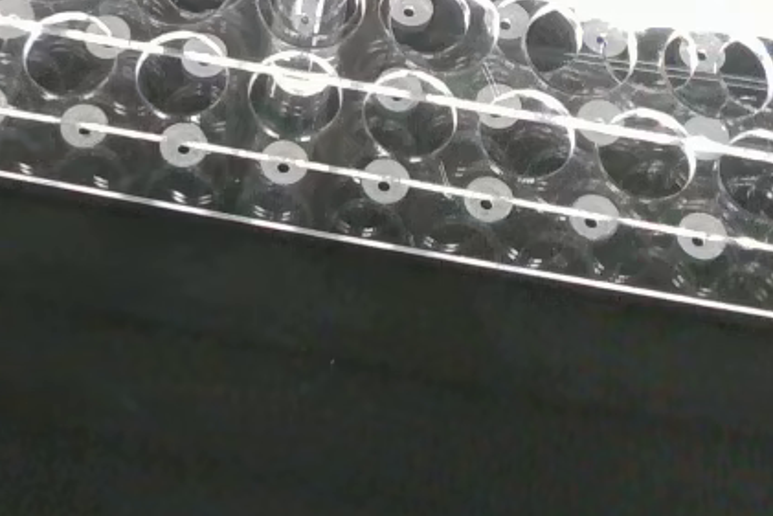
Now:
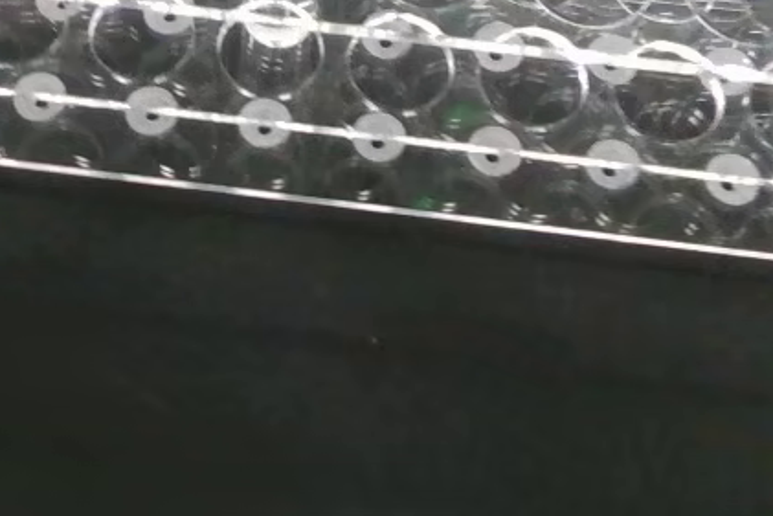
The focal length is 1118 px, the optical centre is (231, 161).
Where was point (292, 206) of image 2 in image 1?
[303, 238]
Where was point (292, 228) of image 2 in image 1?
[303, 257]
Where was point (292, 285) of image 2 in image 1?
[300, 308]
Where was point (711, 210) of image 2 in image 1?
[687, 263]
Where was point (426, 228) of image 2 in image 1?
[423, 265]
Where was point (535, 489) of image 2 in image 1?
[508, 505]
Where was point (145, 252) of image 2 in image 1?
[170, 270]
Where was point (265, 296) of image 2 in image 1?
[275, 317]
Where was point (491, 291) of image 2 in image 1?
[479, 324]
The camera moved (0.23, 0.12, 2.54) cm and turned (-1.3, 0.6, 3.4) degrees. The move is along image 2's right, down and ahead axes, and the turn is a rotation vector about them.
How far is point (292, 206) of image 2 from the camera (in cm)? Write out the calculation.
Match in image 1: (303, 238)
Lens distortion: small
Corrected for the turn = (303, 238) rotated by (1.3, -0.6, -3.4) degrees = (295, 208)
Shift in x = 295 − 292 = 3 px, too small to triangulate
Depth by eye ≈ 23.2 cm
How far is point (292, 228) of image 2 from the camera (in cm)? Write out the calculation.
Match in image 1: (303, 257)
Lens distortion: small
Corrected for the turn = (303, 257) rotated by (1.3, -0.6, -3.4) degrees = (296, 227)
Shift in x = 296 − 292 = 4 px, too small to triangulate
Depth by eye ≈ 23.0 cm
